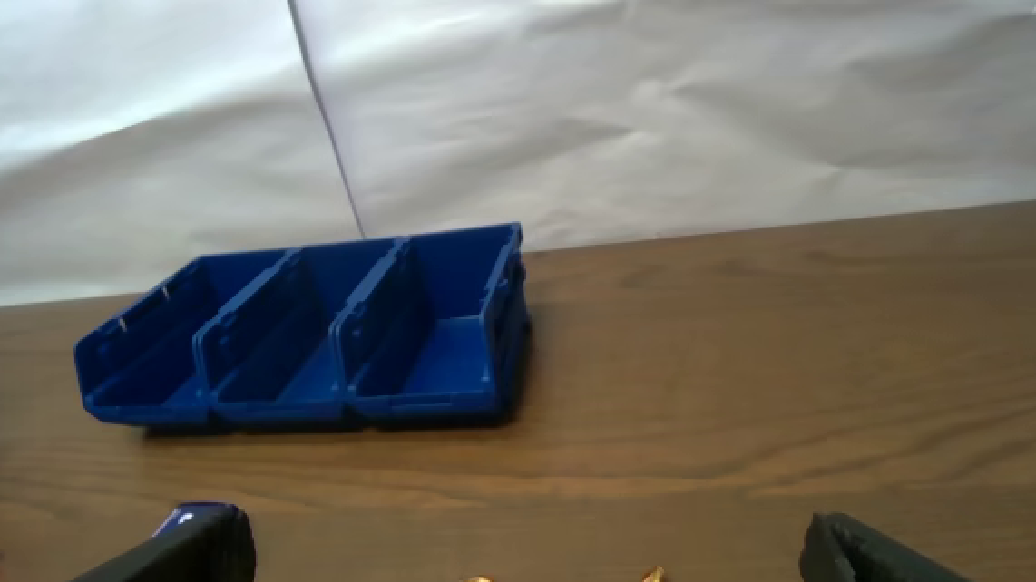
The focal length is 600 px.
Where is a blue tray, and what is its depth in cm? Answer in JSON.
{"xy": [427, 403], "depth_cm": 36.7}
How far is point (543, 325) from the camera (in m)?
0.494
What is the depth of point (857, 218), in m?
0.567
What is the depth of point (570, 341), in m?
0.465
